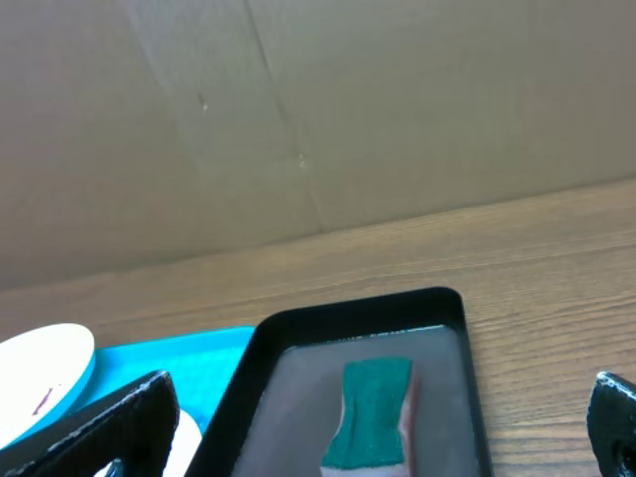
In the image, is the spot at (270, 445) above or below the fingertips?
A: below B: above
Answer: A: below
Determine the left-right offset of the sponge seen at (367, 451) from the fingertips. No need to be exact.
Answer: 8 millimeters to the left
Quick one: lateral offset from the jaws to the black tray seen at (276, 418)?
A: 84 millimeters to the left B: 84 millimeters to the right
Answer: A: 84 millimeters to the left
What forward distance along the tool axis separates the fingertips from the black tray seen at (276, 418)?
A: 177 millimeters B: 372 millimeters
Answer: A: 177 millimeters
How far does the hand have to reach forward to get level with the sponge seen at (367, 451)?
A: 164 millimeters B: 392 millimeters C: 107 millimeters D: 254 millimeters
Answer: C: 107 millimeters
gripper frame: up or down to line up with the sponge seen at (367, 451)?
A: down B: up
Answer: A: down
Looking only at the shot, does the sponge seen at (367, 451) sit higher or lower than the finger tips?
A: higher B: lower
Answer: B: lower
